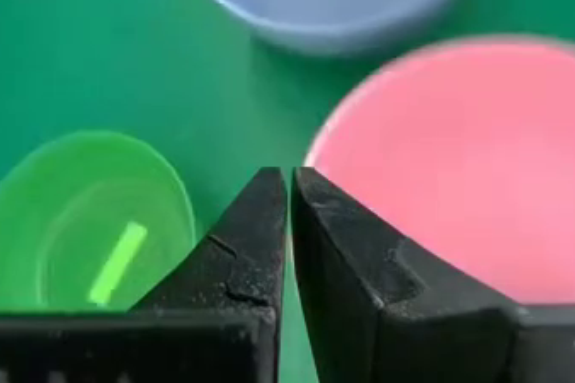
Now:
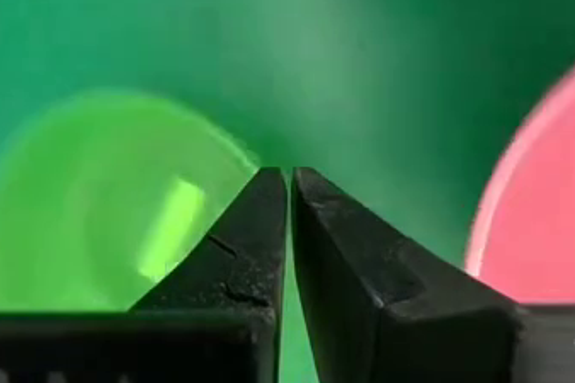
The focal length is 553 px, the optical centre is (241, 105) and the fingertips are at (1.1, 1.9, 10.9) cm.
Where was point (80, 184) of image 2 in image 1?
[53, 220]
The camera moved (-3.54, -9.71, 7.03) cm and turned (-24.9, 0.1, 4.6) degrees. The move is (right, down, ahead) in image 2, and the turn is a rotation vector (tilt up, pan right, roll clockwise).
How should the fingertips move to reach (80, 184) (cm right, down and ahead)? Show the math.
Same point in image 1: (53, 220)
Lens distortion: small
Corrected for the turn = (53, 220) rotated by (24.9, -0.1, -4.6) degrees = (52, -9)
Disparity in y = -9 - 184 = -193 px
Pixels from centre = -9 - 105 = -114 px
Depth = (focal length · move down - pixels from centre · move ahead) / disparity = (553 · (-9.71) - (-114) · 7.03) / (-193) = (-5369.63 - (-801.42)) / (-193) = -4568.21 / (-193) = 23.7 cm
Right of the camera = (x - centre x) · depth / focal length = (80 - 241) · 23.7 / 553 = -6.9 cm
Down from the camera = (y - centre y) · depth / focal length = (184 - 105) · 23.7 / 553 = 3.4 cm
Offset = (right, down, depth) - fingertips = (-6.9, 3.4, 23.7) - (1.1, 1.9, 10.9) = (-8.0, 1.5, 12.8) cm
Is that point where the fingertips would close? no
